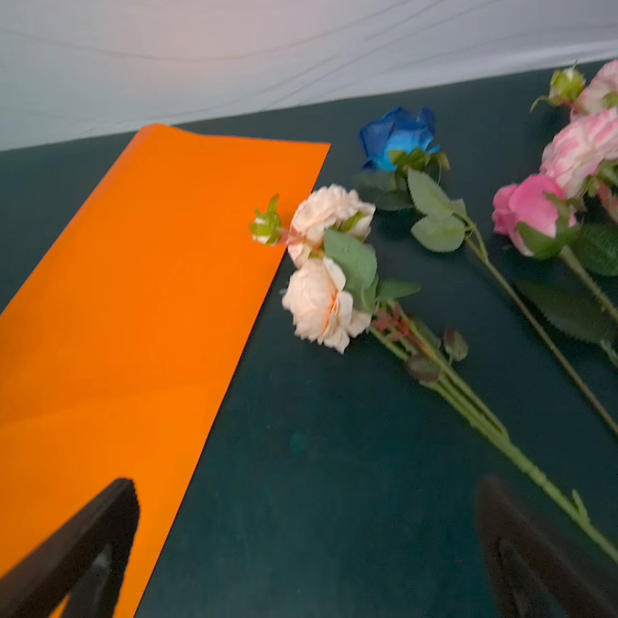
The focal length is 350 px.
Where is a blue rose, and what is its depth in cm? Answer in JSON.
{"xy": [397, 137], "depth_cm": 31.7}
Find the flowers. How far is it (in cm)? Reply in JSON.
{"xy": [325, 299], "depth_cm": 26.1}
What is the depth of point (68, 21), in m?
0.419
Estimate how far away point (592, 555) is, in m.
0.194
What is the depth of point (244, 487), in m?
0.250
